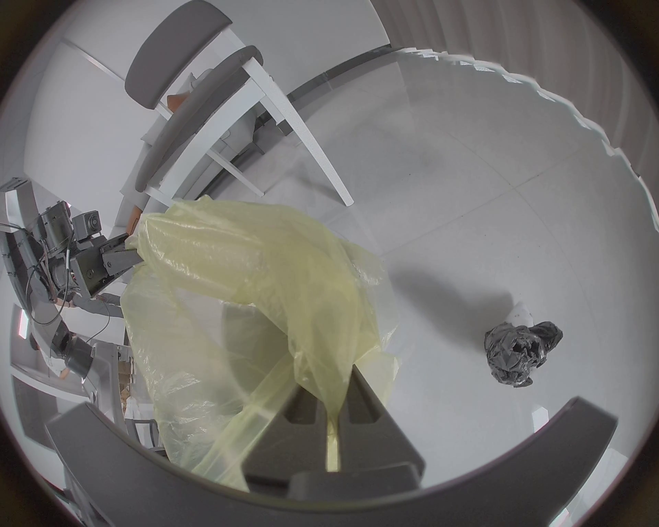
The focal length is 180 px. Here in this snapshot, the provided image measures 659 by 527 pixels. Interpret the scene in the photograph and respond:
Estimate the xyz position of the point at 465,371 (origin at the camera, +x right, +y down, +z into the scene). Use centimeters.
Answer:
(24.8, 19.6, 24.4)

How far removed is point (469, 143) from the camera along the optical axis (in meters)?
0.380

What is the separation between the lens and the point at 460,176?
0.368 m

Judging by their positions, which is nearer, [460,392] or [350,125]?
[460,392]

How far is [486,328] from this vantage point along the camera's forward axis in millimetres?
252

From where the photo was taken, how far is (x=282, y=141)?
3.156 ft

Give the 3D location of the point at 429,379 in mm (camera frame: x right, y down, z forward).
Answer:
(188, 217, 271)

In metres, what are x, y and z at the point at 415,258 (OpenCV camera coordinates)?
(0.187, -0.012, 0.367)

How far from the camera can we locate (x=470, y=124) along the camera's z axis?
1.293ft

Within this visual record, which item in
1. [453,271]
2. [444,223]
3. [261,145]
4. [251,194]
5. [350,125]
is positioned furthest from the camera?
[261,145]

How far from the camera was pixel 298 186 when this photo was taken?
676 millimetres

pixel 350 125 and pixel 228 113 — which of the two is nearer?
pixel 228 113

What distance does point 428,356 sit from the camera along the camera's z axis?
28.9 centimetres

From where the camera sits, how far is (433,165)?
1.370 feet

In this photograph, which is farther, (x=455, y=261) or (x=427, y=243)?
(x=427, y=243)

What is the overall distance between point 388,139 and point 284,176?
47.6cm

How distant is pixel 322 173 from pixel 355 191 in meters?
0.196

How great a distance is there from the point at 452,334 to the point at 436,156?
0.476 metres

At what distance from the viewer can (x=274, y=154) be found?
93.0 centimetres

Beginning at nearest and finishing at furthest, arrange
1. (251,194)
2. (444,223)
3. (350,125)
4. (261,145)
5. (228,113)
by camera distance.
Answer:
1. (228,113)
2. (444,223)
3. (350,125)
4. (251,194)
5. (261,145)

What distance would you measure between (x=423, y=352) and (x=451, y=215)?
0.993 ft

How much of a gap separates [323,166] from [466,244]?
1.201ft

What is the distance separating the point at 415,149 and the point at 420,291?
17.51 inches
